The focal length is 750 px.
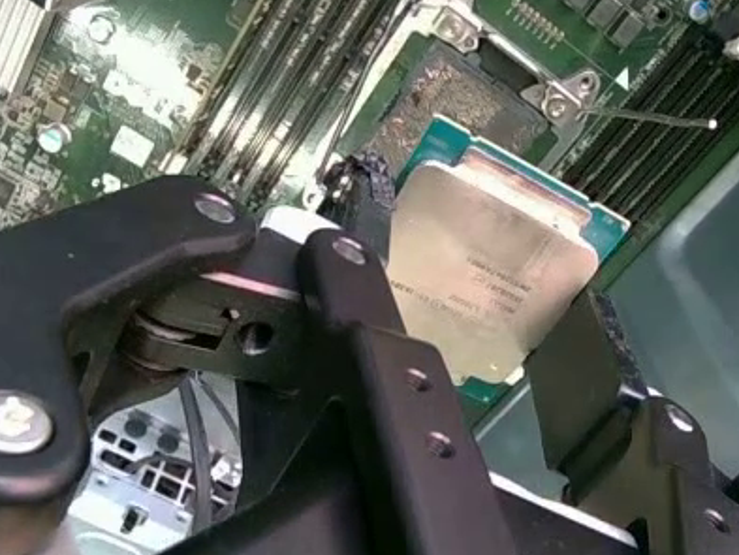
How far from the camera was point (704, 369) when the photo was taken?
23.0 cm

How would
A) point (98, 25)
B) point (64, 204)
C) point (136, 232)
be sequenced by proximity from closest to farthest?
1. point (136, 232)
2. point (98, 25)
3. point (64, 204)

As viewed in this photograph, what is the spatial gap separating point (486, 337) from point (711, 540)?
0.247 feet

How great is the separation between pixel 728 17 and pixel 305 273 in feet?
0.66

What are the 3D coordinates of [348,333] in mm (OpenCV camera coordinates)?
(-2, 7, 93)

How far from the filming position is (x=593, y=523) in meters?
0.09

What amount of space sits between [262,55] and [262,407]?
0.603 ft

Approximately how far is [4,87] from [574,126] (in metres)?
0.20

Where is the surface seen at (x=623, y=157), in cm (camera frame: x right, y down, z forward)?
(9.5, -4.5, 27.5)

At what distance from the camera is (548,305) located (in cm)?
15.4

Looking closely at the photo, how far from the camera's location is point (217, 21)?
0.864ft

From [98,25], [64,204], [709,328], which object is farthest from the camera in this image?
[64,204]

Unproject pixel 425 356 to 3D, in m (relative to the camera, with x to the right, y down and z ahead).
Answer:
(0.007, 0.010, 0.094)

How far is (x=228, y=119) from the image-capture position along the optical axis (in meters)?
0.28

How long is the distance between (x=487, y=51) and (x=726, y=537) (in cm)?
20.4

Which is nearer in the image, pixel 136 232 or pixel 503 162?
pixel 136 232

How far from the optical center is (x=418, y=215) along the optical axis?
0.14 m

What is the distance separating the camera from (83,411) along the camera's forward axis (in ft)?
0.23

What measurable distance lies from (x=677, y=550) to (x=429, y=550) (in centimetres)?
3.7

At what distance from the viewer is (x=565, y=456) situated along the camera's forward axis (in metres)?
0.13

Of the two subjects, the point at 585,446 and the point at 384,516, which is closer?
the point at 384,516

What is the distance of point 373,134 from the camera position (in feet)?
0.91

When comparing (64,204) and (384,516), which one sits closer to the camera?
(384,516)
